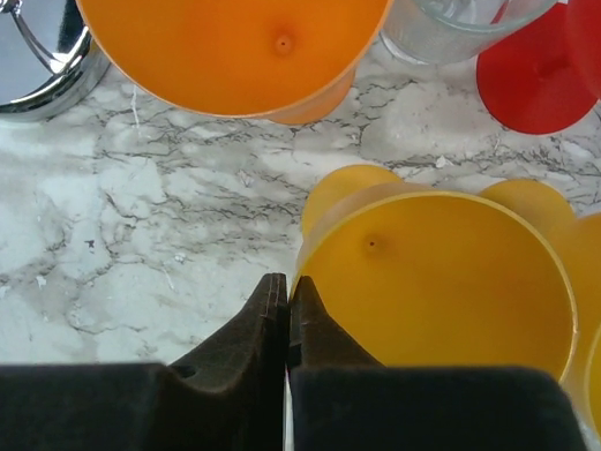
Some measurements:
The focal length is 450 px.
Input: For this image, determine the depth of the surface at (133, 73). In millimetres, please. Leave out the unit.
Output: 120
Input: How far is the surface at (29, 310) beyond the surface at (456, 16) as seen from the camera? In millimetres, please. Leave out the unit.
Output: 57
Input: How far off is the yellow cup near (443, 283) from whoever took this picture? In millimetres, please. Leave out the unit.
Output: 176
